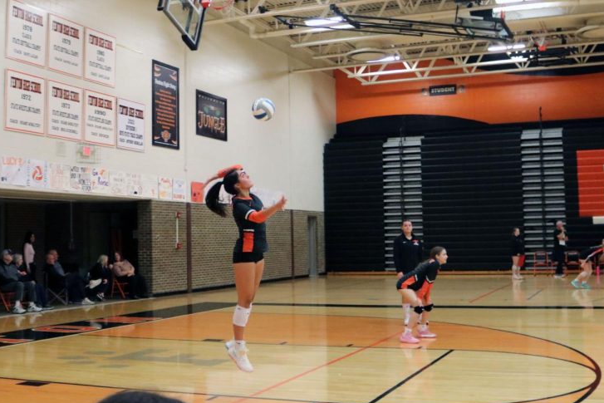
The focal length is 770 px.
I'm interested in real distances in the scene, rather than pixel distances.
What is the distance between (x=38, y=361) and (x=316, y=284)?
12772 millimetres

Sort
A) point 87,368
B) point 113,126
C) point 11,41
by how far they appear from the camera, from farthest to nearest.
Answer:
point 113,126
point 11,41
point 87,368

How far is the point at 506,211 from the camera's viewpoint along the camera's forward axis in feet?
77.6

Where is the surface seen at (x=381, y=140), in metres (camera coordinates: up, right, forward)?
(1.98, 2.60, 25.08)

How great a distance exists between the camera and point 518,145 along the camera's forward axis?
2371cm

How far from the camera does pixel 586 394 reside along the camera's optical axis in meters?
5.98

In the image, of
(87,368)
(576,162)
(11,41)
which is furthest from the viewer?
(576,162)

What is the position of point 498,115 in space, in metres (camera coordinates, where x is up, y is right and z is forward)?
(2.78, 6.36, 24.95)

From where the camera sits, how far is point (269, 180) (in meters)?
21.3

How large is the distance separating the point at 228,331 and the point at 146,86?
7214 mm

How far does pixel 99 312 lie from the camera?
43.8ft

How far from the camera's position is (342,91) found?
2655 centimetres

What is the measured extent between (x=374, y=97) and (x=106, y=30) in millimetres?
12799

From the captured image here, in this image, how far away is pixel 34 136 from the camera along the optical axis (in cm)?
1313

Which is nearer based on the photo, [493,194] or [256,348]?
[256,348]

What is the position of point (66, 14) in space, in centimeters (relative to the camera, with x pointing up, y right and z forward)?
(342, -432, 1391)

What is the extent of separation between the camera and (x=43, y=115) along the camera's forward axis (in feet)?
43.7

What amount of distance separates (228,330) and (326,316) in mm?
2119

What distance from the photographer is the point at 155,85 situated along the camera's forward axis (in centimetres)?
1633

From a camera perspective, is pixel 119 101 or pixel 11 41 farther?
pixel 119 101

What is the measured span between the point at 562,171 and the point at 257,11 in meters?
10.9

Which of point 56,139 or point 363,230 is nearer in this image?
point 56,139

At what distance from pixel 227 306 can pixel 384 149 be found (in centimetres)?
1189
